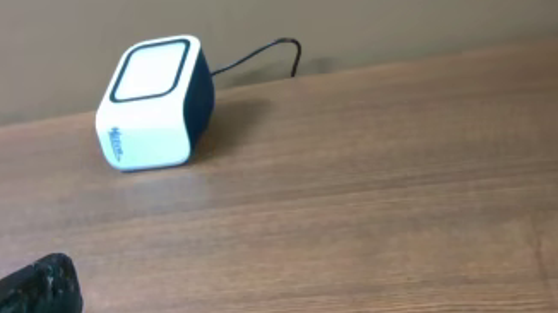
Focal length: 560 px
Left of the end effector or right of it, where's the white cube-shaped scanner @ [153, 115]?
Easy: left.
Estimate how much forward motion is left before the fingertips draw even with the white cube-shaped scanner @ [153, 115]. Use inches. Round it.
That'd be 15 inches.
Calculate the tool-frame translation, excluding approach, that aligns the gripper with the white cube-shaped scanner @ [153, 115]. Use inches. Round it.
It's 7 inches to the left and 7 inches down.
